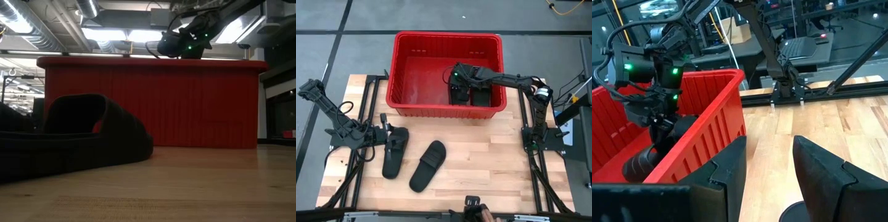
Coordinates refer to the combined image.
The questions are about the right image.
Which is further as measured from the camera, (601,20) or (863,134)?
(601,20)

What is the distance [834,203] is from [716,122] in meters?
0.361

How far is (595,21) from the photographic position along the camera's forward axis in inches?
163.16

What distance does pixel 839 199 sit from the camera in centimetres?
5.9

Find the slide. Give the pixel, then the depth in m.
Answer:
(648, 159), 0.459 m

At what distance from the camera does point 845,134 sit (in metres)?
0.547

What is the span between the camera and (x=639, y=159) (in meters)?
0.472

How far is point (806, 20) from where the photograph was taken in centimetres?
352.6

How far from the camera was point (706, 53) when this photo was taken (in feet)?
4.329

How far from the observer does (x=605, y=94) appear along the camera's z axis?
2.058 feet

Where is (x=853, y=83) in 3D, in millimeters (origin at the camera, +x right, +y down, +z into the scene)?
(465, -112, 792)

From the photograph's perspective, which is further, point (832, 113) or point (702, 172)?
point (832, 113)

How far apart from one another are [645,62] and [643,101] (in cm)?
7.4

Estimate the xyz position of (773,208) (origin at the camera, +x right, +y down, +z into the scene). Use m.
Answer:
(0.068, 0.197, 0.394)

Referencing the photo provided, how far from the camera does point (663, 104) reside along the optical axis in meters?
0.414

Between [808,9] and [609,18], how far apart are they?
3.815m

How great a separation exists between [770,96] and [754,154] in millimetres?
369

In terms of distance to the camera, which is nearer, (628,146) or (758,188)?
(758,188)
